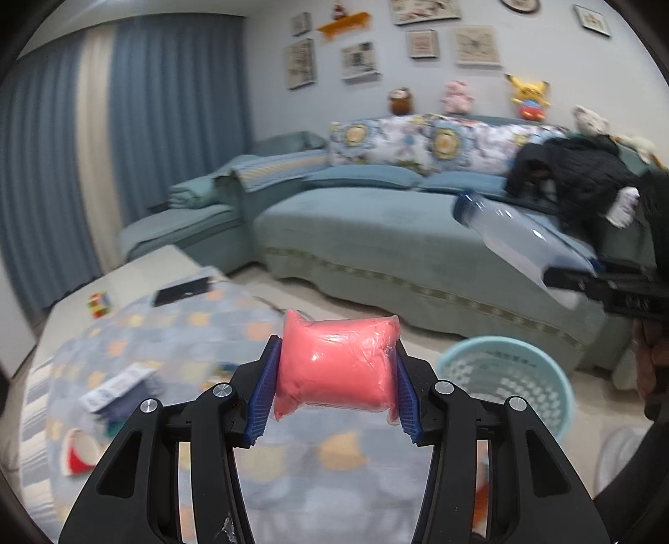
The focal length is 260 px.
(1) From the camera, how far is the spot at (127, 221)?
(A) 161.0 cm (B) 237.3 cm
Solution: A
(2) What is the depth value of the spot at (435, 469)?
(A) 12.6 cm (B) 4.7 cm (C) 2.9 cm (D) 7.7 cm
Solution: B
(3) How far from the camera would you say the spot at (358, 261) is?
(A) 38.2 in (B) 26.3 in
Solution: A
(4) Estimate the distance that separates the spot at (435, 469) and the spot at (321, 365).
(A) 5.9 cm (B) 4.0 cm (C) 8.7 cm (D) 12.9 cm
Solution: A
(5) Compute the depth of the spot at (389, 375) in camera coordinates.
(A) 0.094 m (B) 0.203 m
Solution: A
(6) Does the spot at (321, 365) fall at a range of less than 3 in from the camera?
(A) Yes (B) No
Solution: B
